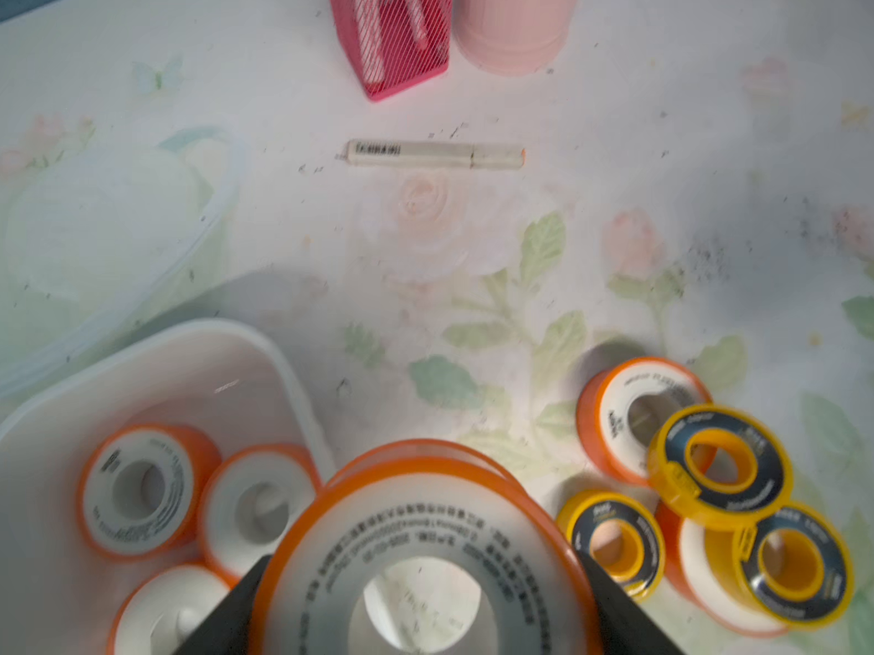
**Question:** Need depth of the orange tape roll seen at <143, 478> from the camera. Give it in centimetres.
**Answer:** 22.4 cm

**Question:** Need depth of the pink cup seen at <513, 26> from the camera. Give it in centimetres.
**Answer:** 25.5 cm

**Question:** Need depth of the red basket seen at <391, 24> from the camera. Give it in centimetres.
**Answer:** 24.8 cm

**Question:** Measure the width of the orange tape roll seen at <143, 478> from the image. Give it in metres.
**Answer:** 0.071 m

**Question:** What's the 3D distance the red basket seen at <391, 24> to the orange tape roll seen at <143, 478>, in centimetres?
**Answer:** 31.3 cm

